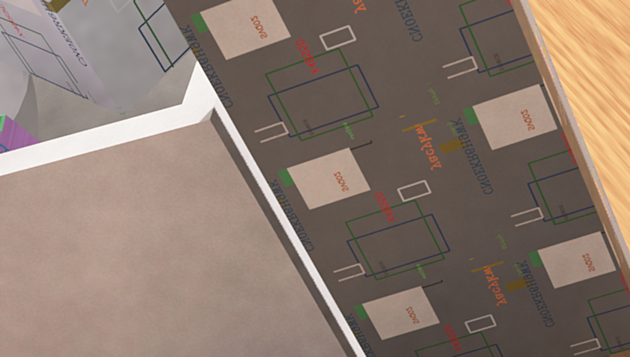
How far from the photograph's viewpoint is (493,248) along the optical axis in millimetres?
453

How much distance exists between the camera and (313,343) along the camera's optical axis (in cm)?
50.4

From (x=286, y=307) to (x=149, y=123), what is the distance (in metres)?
0.079

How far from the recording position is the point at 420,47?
16.16 inches

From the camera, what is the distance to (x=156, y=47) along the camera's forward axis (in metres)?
0.609

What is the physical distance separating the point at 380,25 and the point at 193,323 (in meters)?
0.146

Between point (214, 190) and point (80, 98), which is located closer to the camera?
point (214, 190)

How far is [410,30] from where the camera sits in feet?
1.336

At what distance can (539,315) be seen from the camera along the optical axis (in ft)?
1.538

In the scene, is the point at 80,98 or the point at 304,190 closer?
the point at 304,190

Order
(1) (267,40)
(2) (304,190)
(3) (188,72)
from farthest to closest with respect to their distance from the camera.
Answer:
(3) (188,72) > (2) (304,190) > (1) (267,40)

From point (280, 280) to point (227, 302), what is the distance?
22 mm

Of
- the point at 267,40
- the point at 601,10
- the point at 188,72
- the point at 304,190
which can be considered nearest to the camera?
the point at 267,40

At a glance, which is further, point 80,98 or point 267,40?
point 80,98

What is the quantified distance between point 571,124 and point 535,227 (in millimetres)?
33

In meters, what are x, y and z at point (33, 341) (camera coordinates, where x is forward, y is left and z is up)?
(0.524, 0.097, -0.056)

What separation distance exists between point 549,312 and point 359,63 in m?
0.108

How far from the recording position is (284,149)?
17.03 inches

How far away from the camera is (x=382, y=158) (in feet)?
1.422

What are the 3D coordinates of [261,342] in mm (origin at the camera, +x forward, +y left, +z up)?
(508, 18, -55)

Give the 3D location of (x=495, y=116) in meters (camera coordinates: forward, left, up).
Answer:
(0.424, -0.050, 0.017)

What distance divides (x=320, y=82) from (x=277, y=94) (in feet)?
0.041

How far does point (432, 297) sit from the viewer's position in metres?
0.465
